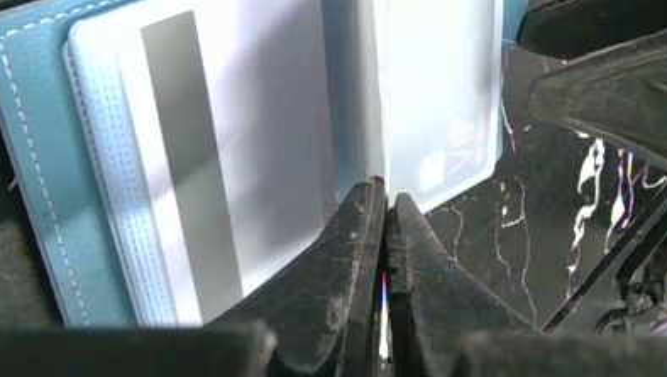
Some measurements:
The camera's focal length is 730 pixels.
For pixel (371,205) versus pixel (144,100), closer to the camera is pixel (371,205).
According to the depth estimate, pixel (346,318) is 0.083 m from the camera.
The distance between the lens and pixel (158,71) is 0.152 m.
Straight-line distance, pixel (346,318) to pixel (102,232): 0.093 m.
